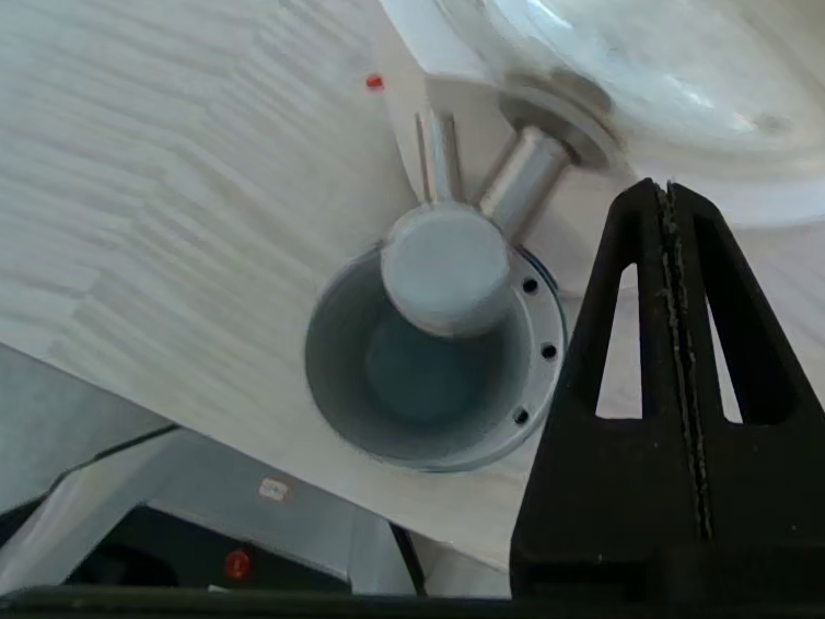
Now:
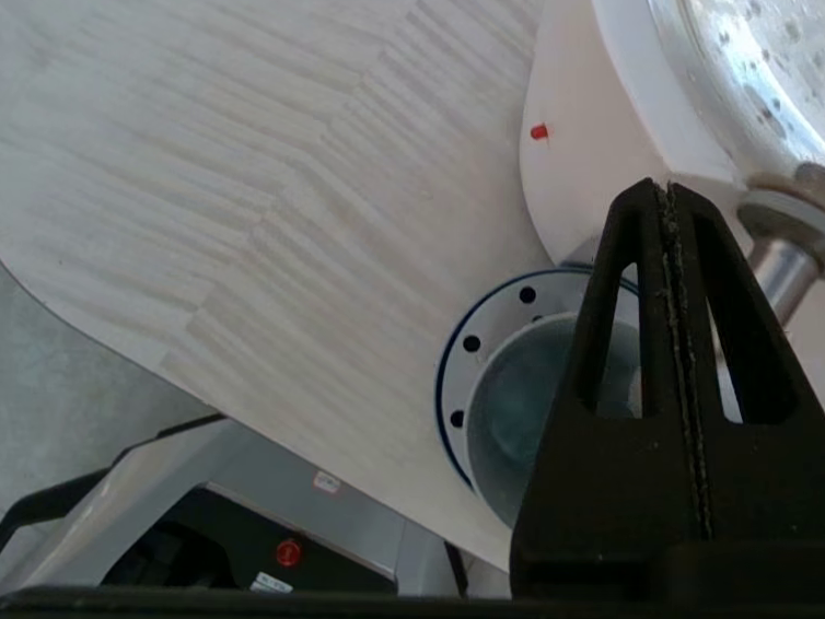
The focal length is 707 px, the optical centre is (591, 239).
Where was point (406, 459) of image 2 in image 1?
[302, 426]
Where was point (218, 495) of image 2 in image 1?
[161, 512]
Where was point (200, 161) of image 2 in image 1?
[79, 151]
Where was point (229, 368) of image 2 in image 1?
[118, 349]
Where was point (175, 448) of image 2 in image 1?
[115, 469]
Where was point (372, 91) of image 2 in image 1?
[249, 74]
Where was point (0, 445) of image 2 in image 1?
out of view
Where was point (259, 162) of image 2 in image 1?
[139, 149]
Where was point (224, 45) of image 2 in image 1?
[97, 38]
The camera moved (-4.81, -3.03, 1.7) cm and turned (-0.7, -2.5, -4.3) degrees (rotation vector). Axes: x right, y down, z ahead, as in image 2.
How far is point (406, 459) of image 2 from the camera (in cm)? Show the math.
Same point in image 1: (302, 426)
Lens distortion: small
Corrected for the turn = (302, 426) rotated by (0.7, 2.5, 4.3) degrees = (326, 393)
Shift in x = 326 - 406 = -80 px
Pixels from centre = 326 - 591 = -265 px
Depth = (focal length * move right - pixels from centre * move ahead) / shift = (707 * (-4.81) - (-265) * 1.7) / (-80) = (-3400.67 - (-450.5)) / (-80) = -2950.17 / (-80) = 36.9 cm
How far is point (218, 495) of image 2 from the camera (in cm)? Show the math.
Same point in image 1: (161, 512)
Lens distortion: small
Corrected for the turn = (161, 512) rotated by (0.7, 2.5, 4.3) degrees = (186, 465)
Shift in x = 186 - 218 = -32 px
Pixels from centre = 186 - 591 = -405 px
Depth = (focal length * move right - pixels from centre * move ahead) / shift = (707 * (-4.81) - (-405) * 1.7) / (-32) = (-3400.67 - (-688.5)) / (-32) = -2712.17 / (-32) = 84.8 cm
